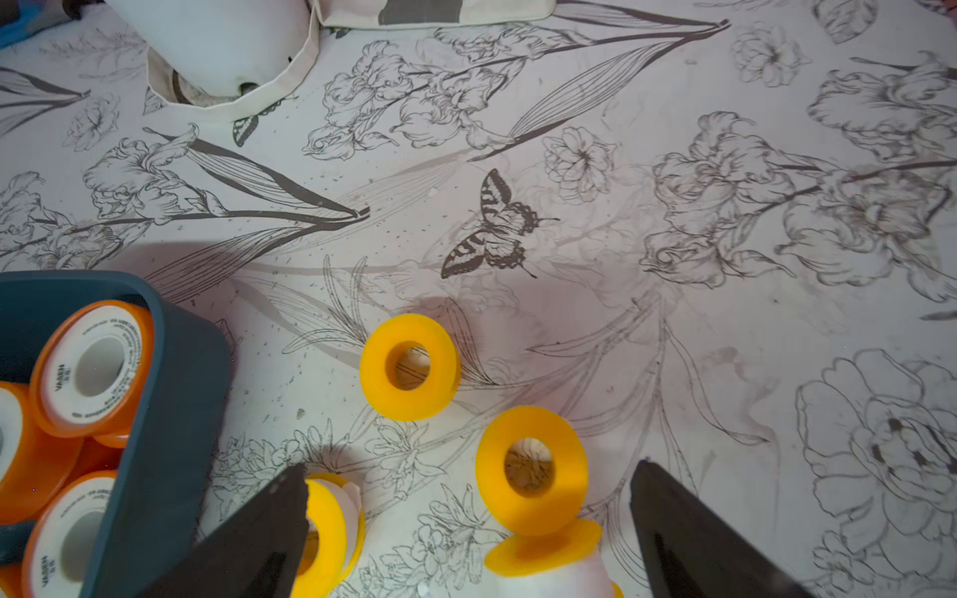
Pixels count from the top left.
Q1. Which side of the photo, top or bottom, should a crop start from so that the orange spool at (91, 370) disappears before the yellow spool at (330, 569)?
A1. Top.

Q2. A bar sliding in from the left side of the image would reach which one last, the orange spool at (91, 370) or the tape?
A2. The tape.

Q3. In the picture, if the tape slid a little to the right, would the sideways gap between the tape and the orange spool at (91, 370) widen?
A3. Yes.

